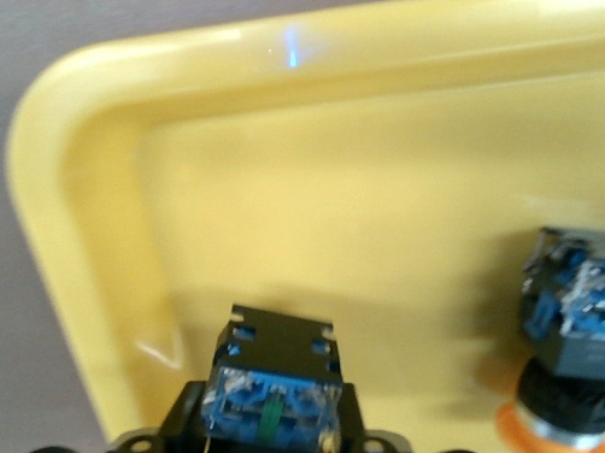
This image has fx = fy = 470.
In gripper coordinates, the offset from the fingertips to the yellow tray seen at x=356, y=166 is 0.027 m to the right, 0.084 m up and 0.005 m back.
